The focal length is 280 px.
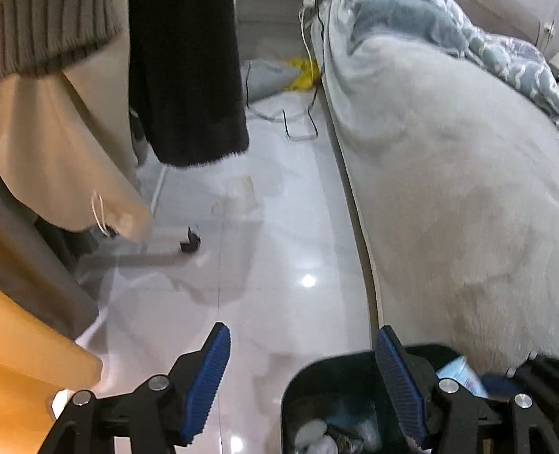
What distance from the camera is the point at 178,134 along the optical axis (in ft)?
1.204

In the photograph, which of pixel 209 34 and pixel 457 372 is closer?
pixel 457 372

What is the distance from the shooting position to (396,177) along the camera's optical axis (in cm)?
45.0

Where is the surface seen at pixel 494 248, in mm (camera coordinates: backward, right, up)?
(-234, 228, -17)

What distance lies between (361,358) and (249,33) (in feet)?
5.586

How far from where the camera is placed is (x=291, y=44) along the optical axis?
140.0 centimetres

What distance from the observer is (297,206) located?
0.749 m

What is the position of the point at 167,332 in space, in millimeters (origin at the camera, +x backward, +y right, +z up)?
(-512, -235, -209)

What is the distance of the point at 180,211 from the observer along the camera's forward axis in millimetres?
713

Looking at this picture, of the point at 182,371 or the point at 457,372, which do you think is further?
the point at 457,372

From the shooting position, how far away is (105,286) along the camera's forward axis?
0.559 metres

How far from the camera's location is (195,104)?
1.096ft

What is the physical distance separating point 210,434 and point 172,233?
0.424 m

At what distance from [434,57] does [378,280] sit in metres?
0.541

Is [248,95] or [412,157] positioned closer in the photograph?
[412,157]

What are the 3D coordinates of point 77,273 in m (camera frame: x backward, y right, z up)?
(-0.566, -0.518, -0.101)

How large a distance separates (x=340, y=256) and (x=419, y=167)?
0.326 meters

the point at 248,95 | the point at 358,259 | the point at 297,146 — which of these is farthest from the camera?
the point at 248,95

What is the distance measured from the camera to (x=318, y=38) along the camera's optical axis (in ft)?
3.293

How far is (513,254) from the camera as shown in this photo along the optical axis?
0.688 ft

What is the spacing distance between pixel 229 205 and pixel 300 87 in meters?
0.780

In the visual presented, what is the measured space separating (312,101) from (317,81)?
0.402 feet

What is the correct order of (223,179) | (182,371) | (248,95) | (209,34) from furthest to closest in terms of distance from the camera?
(248,95) > (223,179) > (209,34) > (182,371)
